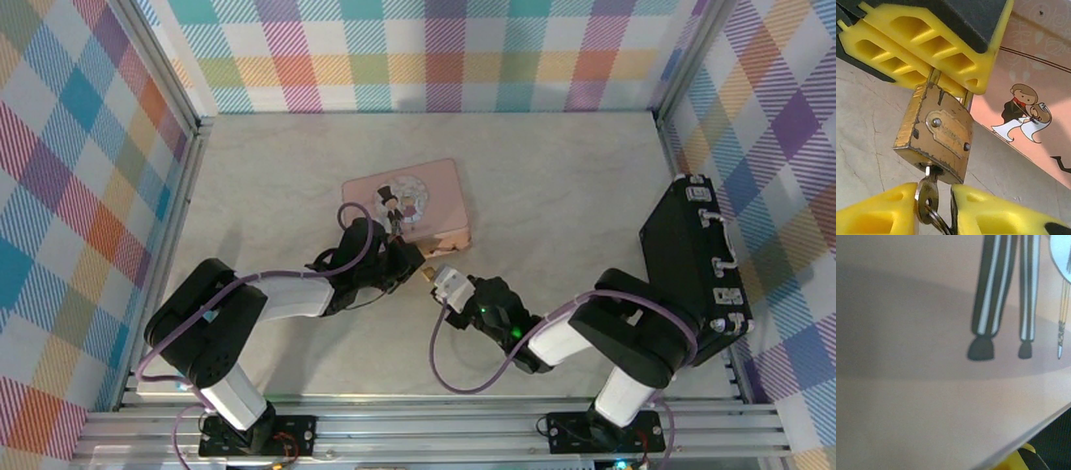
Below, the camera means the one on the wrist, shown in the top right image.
my fingertips and the inserted key at (927, 195): how far apart in millimetres?
approximately 13 mm
Please estimate the fingertips' distance from the brass padlock at (934, 131). [millimetres]
approximately 25 mm
